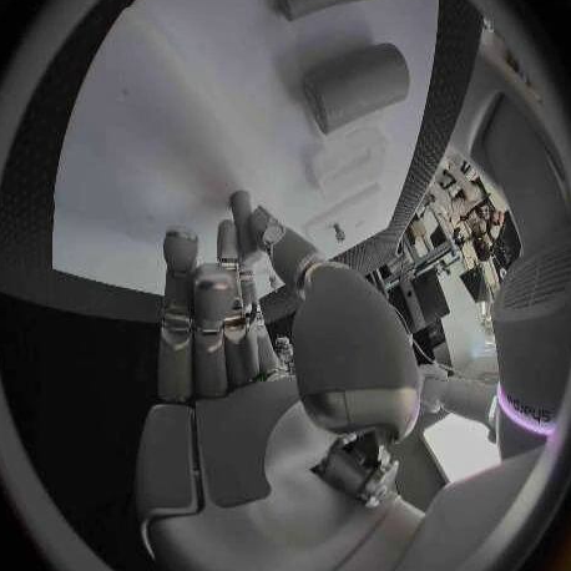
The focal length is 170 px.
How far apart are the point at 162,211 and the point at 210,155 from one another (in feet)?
0.17

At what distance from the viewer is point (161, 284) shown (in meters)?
0.20

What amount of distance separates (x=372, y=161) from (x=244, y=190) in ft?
0.43

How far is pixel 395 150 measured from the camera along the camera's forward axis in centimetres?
13.7

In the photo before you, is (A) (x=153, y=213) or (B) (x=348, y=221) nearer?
(A) (x=153, y=213)

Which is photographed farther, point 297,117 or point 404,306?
point 404,306

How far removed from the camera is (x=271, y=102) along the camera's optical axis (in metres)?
0.08

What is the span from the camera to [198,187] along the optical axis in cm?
10.3

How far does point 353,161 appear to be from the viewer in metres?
0.14

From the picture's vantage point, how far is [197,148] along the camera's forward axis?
0.08 m

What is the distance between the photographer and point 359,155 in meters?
0.13

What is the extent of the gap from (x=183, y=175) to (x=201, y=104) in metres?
0.04

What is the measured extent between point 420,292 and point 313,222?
1.25m

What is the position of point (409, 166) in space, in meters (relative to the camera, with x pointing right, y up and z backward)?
(0.174, 0.132, -0.172)

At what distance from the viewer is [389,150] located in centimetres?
13.5

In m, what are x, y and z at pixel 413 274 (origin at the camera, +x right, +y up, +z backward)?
(0.962, 0.059, -1.045)

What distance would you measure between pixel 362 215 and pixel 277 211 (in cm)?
14.1

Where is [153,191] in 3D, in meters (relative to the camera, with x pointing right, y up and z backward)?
(-0.090, 0.052, -0.086)

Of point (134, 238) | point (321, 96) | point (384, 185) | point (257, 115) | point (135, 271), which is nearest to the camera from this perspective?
point (321, 96)

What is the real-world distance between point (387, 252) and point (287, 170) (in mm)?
507

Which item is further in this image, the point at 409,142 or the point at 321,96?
the point at 409,142

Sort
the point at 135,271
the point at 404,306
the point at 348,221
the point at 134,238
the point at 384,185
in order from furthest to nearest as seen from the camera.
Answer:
the point at 404,306 → the point at 348,221 → the point at 384,185 → the point at 135,271 → the point at 134,238

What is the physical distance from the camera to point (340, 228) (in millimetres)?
240
